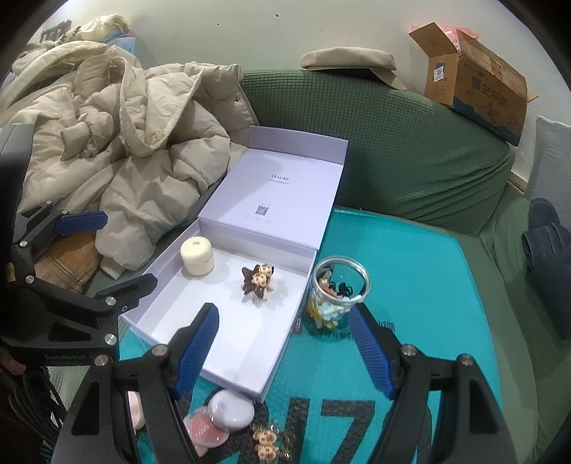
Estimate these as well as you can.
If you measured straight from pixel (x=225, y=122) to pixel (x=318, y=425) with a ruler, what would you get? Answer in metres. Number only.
0.58
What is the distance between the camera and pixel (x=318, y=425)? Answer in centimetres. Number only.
19
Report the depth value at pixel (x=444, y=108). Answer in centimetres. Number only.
33
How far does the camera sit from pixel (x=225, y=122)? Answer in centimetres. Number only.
43
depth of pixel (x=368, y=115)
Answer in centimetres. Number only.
39
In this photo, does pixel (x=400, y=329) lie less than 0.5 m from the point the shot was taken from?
yep
